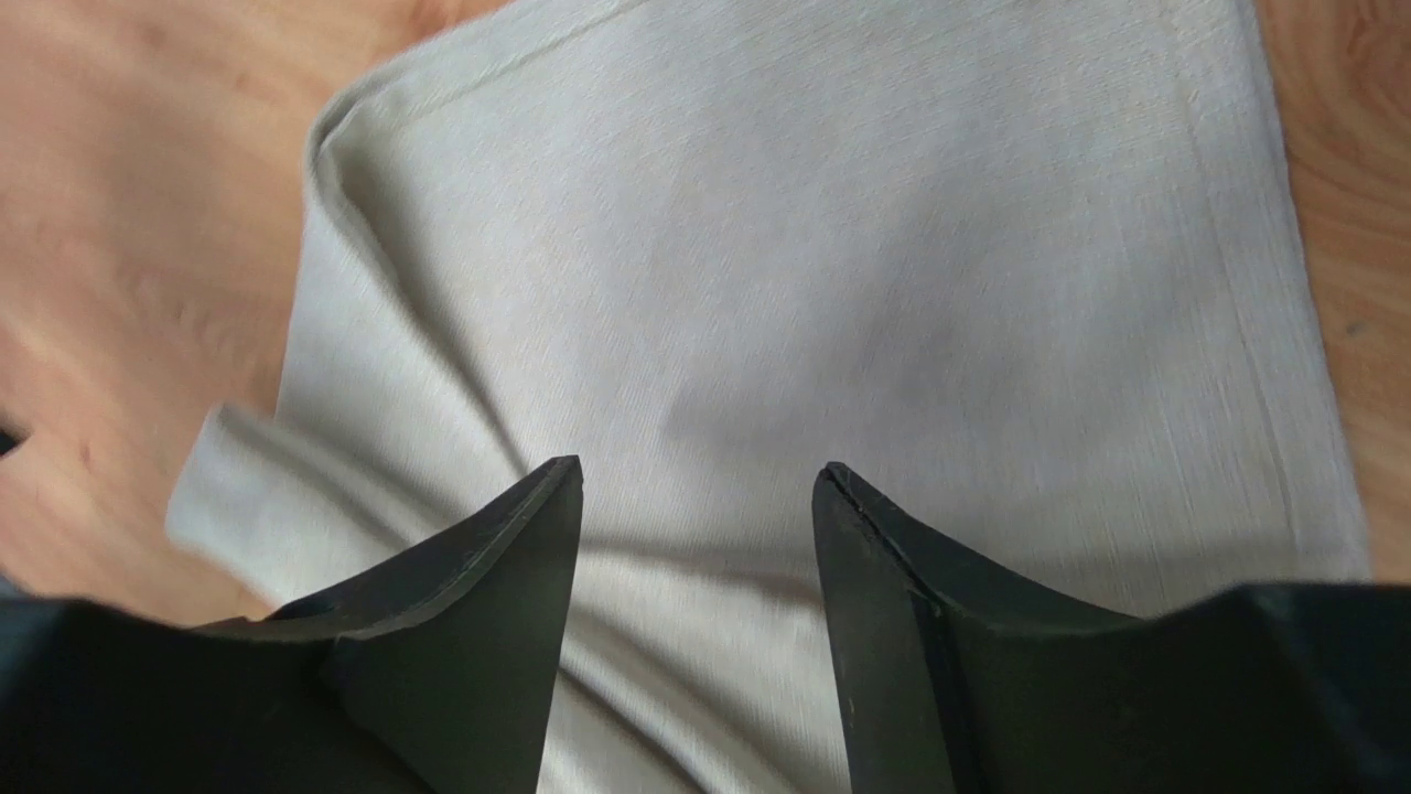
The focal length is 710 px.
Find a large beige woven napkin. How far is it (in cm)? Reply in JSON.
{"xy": [732, 240], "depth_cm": 16.3}
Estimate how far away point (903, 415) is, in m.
0.157
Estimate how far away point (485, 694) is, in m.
0.087
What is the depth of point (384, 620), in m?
0.068
